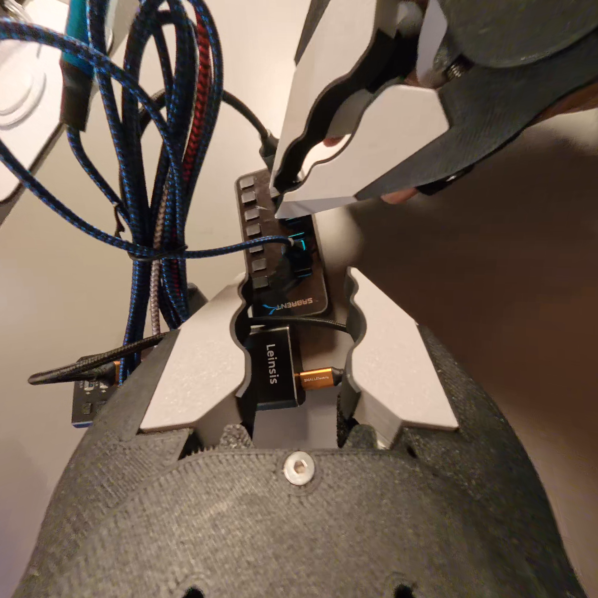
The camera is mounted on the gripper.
Point (x=5, y=504) appears at a camera distance of 21.1 cm.
In this image, the depth of point (x=206, y=569) is roughly 3.9 cm.
In this photo, of point (x=521, y=28) and point (x=3, y=575), the one closer to the camera is point (x=521, y=28).
A string stretched from point (x=5, y=504) to point (x=521, y=28) would measure 41.4 cm.
The real-world distance between point (x=67, y=350) and point (x=545, y=107) is approximately 32.5 cm.
In the depth comparison of point (x=67, y=350) and point (x=454, y=207), the closer one is point (x=454, y=207).
